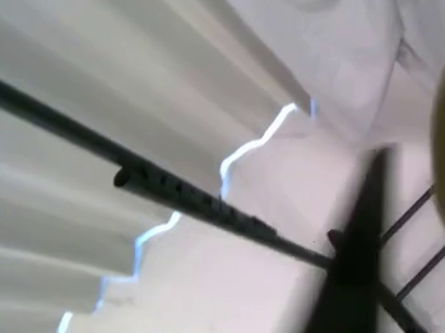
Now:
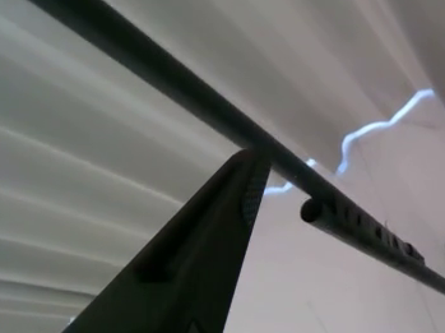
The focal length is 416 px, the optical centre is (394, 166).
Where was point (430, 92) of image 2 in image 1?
[293, 106]
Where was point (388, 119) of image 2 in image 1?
[260, 137]
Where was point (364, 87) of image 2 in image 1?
[227, 109]
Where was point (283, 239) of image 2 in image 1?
[175, 273]
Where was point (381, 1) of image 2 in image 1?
[219, 25]
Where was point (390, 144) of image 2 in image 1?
[267, 160]
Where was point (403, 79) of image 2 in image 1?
[265, 97]
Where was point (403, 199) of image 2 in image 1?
[285, 206]
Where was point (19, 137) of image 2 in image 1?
out of view
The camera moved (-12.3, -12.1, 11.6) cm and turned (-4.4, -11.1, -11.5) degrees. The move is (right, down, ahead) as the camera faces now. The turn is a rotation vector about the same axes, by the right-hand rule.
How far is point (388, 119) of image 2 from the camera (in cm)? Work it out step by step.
Same point in image 1: (260, 137)
Lens distortion: small
Corrected for the turn = (260, 137) rotated by (4.4, 11.1, 11.5) degrees = (355, 89)
Disparity in x = 355 − 388 = -33 px
Pixels from centre = 355 − 394 = -39 px
Depth = (focal length × move right − pixels from centre × move ahead) / disparity = (416 × (-12.3) − (-39) × 11.6) / (-33) = (-5116.8 − (-452.4)) / (-33) = -4664.4 / (-33) = 141.3 cm
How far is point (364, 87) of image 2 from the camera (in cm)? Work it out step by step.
Same point in image 1: (227, 109)
Lens distortion: small
Corrected for the turn = (227, 109) rotated by (4.4, 11.1, 11.5) degrees = (329, 57)
Disparity in x = 329 − 364 = -35 px
Pixels from centre = 329 − 394 = -65 px
Depth = (focal length × move right − pixels from centre × move ahead) / disparity = (416 × (-12.3) − (-65) × 11.6) / (-35) = (-5116.8 − (-754)) / (-35) = -4362.8 / (-35) = 124.7 cm
